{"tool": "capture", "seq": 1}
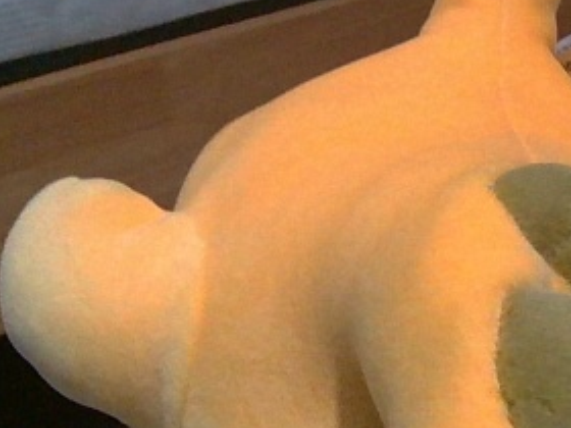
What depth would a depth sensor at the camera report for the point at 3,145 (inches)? ~21.4 in.
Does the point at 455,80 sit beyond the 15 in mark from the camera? No.
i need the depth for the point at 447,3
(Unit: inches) ~7.9 in.
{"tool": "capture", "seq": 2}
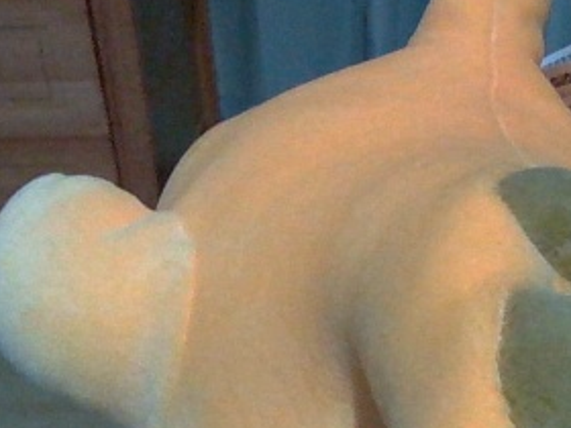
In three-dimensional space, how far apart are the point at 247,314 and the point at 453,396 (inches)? ~2.5 in.
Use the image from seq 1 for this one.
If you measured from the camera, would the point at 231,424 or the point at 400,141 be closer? The point at 231,424.
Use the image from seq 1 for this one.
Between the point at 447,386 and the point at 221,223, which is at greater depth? The point at 221,223.
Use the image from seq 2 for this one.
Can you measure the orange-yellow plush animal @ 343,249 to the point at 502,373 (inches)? ~1.9 in.
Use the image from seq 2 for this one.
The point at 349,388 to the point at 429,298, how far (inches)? ~1.2 in.
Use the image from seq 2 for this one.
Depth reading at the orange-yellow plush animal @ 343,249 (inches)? ~4.5 in.
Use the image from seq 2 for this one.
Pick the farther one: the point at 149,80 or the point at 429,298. The point at 149,80.
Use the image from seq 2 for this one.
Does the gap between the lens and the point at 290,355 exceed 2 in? Yes.
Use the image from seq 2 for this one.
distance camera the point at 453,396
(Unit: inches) ~2.7 in.
